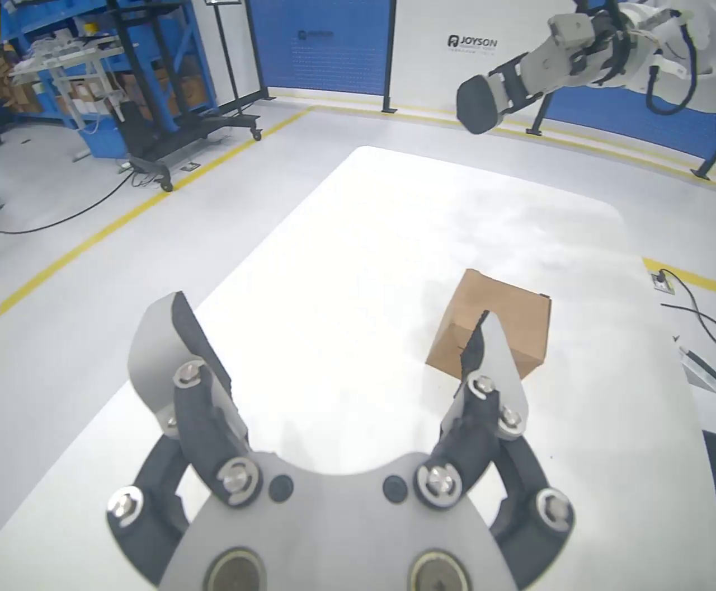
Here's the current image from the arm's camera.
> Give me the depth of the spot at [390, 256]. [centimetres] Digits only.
40.6
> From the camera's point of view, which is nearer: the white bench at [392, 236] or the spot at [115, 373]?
white bench at [392, 236]
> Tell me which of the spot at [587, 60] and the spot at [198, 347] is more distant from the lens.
spot at [587, 60]
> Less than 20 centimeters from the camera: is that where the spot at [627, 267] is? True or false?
False
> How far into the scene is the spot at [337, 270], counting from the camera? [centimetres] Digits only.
38.5
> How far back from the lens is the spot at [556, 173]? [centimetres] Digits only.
189.1
